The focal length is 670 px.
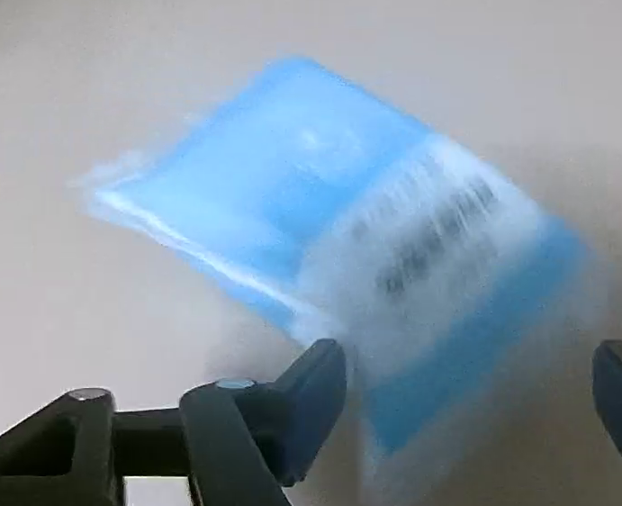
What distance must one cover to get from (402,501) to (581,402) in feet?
0.185

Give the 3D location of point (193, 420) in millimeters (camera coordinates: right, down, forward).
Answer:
(-18, 24, 95)

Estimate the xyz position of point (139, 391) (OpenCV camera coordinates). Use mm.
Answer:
(-47, 37, 176)

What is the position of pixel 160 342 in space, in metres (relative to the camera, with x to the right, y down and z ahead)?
(-0.042, 0.024, 0.183)

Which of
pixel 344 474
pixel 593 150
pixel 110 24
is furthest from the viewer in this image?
pixel 110 24

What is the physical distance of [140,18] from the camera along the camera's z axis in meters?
0.249

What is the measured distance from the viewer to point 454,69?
0.773 feet

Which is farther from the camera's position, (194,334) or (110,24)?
(110,24)

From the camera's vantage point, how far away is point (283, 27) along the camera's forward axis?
246 millimetres

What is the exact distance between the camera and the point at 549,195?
20.8 centimetres

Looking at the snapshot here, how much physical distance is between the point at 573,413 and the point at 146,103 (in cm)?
16.8

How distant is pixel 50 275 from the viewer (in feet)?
0.633

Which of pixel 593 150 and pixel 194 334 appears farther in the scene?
pixel 593 150

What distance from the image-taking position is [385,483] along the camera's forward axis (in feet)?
0.536

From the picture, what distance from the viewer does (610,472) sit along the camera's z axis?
0.162 m

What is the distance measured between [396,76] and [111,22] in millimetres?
114

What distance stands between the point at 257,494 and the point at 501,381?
0.379 feet

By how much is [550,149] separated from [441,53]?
0.055 metres

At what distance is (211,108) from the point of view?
22.5 cm

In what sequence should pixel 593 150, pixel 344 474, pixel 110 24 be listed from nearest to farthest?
1. pixel 344 474
2. pixel 593 150
3. pixel 110 24

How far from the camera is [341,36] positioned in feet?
0.797

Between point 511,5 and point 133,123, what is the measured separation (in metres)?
0.156
